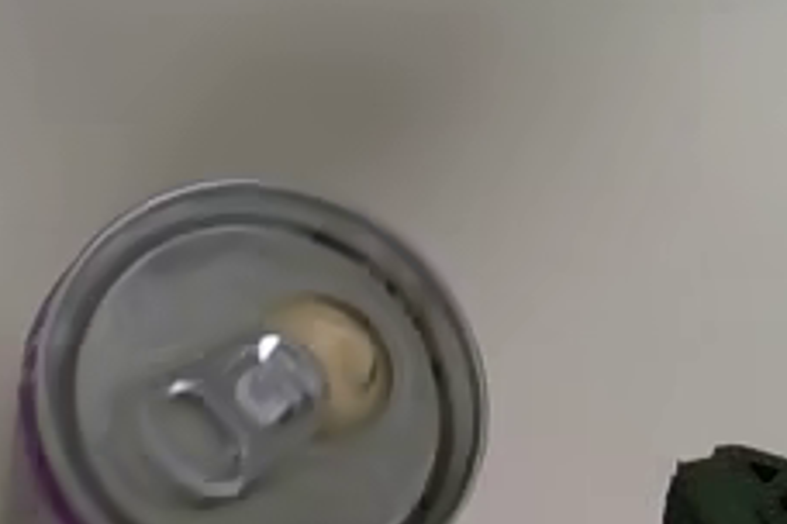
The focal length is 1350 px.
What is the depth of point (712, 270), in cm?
36.2
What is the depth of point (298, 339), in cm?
17.4
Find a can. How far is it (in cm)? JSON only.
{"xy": [253, 401], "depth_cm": 17.0}
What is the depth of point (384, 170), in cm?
34.8
